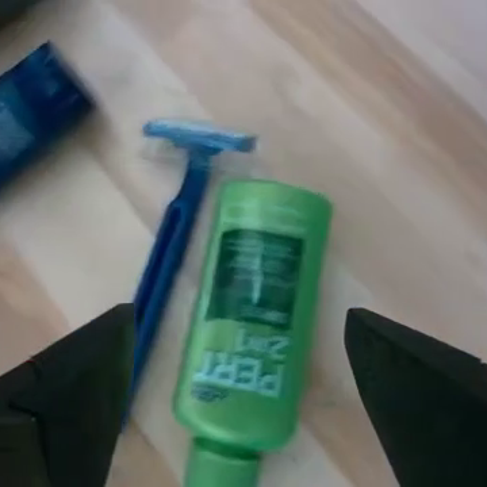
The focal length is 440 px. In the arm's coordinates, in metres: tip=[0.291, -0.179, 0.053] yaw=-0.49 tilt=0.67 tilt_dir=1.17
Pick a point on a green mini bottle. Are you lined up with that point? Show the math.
Green mini bottle: at (252, 318)
Going straight down, the gripper lands at: (242, 334)
Gap right in the image ~ 0.003 m
Gap up in the image ~ 0.005 m
Image right, in the arm's axes = (cos(yaw), sin(yaw)) = (cos(-0.49), sin(-0.49)) = (0.882, -0.471)
Image up, in the arm's axes = (-sin(yaw), cos(yaw)) = (0.471, 0.882)
Move = gap right * image right + gap up * image up = 0.003 * (0.882, -0.471) + 0.005 * (0.471, 0.882) = (0.005, 0.003) m
Goal = tip + move = (0.291, -0.179) + (0.005, 0.003) = (0.296, -0.176) m
Length of the move = sqrt(0.005**2 + 0.003**2) = 0.006 m
Lined up (within 0.02 m)? 0.006 < 0.02, so yes
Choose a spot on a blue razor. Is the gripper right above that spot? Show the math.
Blue razor: at (173, 244)
Going straight down, the gripper lands at: (242, 334)
Gap right in the image ~ -0.024 m
Gap up in the image ~ 0.034 m
Image right, in the arm's axes = (cos(yaw), sin(yaw)) = (cos(-0.49), sin(-0.49)) = (0.882, -0.471)
Image up, in the arm's axes = (-sin(yaw), cos(yaw)) = (0.471, 0.882)
Move = gap right * image right + gap up * image up = -0.024 * (0.882, -0.471) + 0.034 * (0.471, 0.882) = (-0.005, 0.041) m
Goal = tip + move = (0.291, -0.179) + (-0.005, 0.041) = (0.286, -0.138) m
Length of the move = sqrt((-0.005)**2 + 0.041**2) = 0.041 m
Lined up (within 0.02 m)? 0.041 >= 0.02, so no
